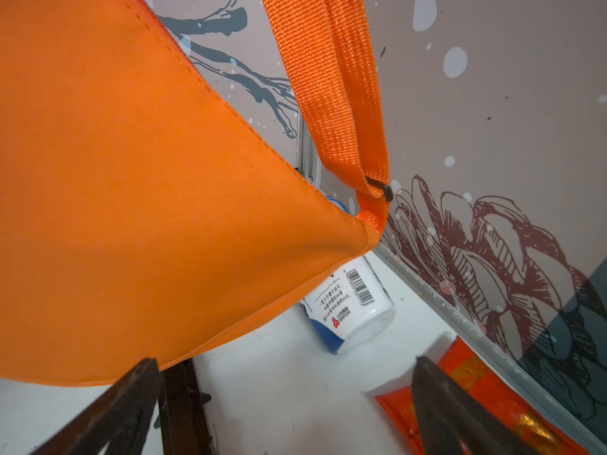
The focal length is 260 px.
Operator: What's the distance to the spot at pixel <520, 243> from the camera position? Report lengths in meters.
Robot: ~0.239 m
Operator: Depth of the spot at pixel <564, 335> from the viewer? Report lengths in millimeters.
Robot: ~232 mm
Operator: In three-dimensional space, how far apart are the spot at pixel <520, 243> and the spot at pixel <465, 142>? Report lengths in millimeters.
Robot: ~96 mm
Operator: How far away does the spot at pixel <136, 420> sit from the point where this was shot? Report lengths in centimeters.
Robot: ~7.9 cm
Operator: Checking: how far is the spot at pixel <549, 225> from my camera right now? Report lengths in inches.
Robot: ~8.5 in
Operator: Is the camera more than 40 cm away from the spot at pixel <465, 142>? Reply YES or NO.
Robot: NO
